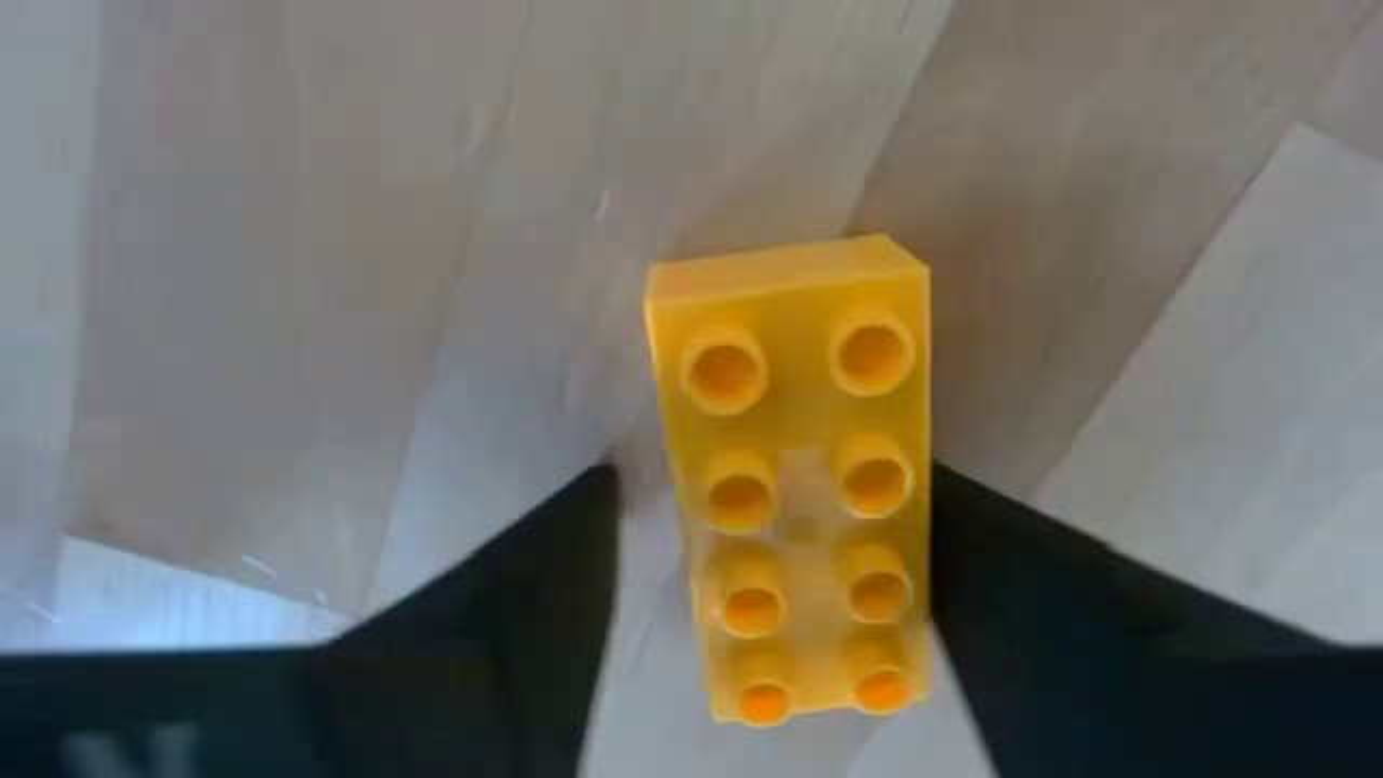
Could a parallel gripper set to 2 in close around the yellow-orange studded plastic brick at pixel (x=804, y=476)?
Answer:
Yes
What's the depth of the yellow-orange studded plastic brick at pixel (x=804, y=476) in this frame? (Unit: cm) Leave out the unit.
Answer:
8.4
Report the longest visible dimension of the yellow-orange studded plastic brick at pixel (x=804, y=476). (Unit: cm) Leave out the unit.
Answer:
6.4
